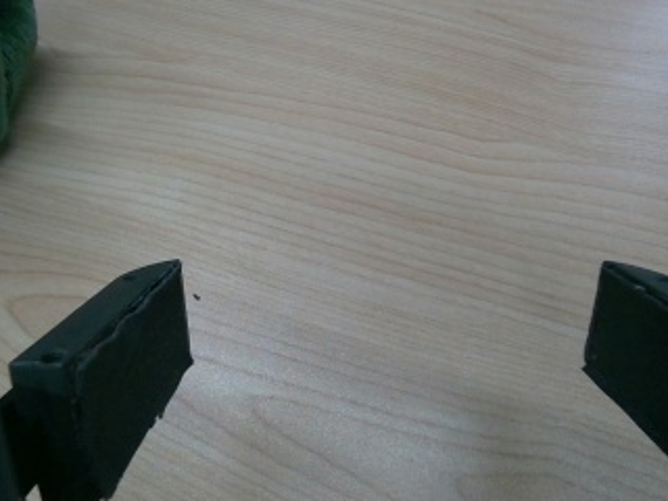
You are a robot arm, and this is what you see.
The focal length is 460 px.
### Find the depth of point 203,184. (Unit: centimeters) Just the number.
17.2

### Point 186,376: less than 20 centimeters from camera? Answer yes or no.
Yes.

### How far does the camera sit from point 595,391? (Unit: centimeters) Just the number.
12.2

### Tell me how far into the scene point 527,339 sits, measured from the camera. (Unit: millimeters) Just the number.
132

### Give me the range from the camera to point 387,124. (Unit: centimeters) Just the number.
18.8

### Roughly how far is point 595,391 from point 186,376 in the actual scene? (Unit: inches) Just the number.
4.5

